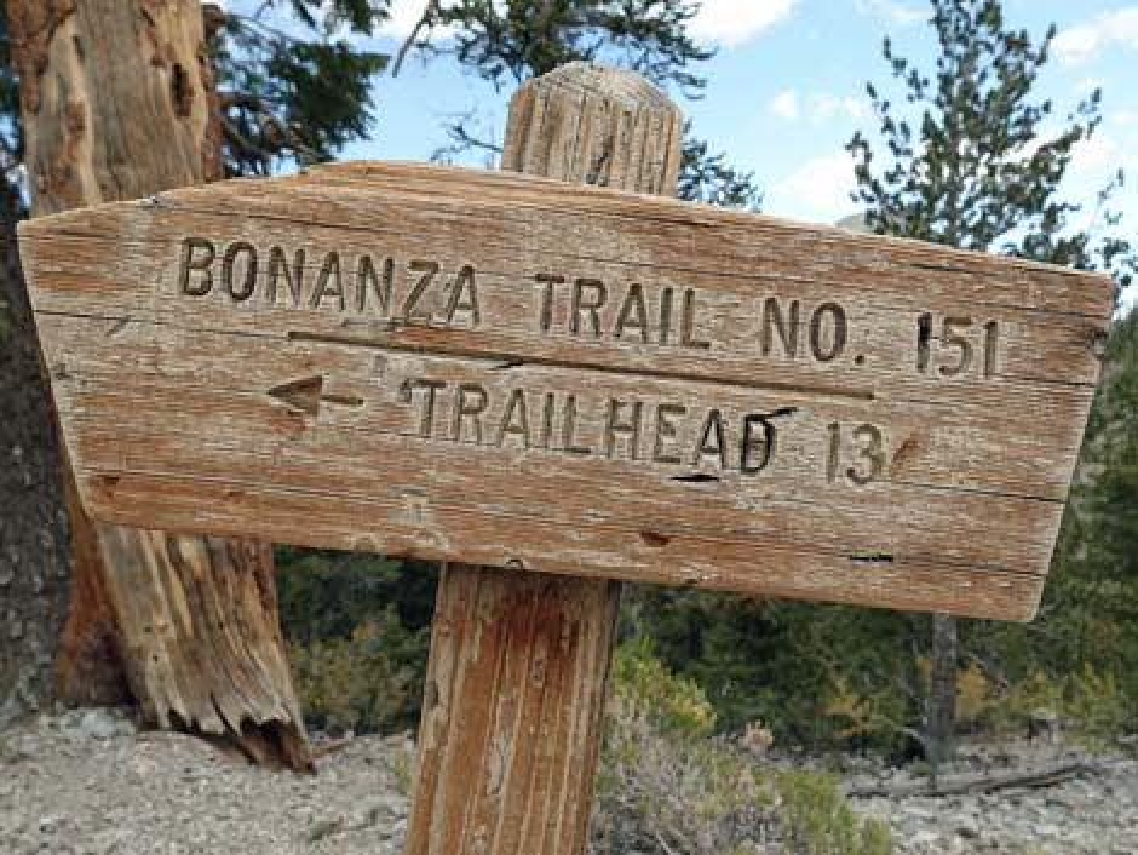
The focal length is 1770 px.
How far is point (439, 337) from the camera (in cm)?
95.2
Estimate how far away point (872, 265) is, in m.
0.96
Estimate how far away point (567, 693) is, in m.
1.02
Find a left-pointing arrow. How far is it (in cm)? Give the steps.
Location: (311, 396)
Edges: (269, 391), (361, 403)
Span in the image = sqrt((361 - 269)^2 + (403 - 391)^2) = 93 px
True span ≈ 5.0 cm
Distance = focal length * true span / span in the image = 1770 * 5.0 / 93 = 95.2 cm
